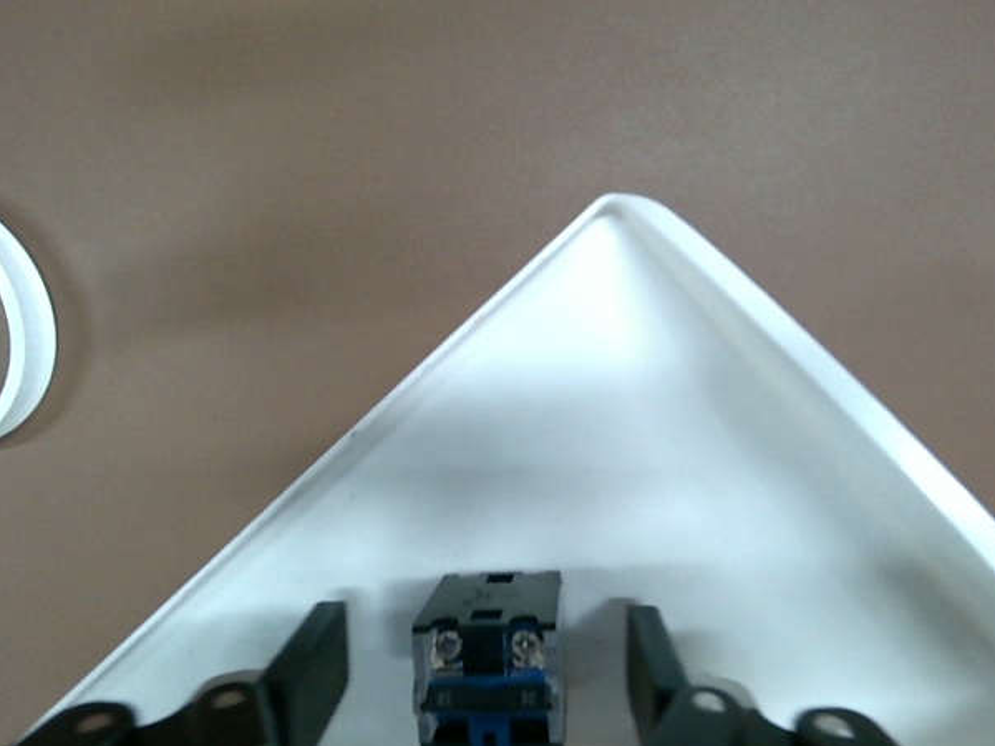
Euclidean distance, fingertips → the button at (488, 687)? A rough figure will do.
0.04 metres
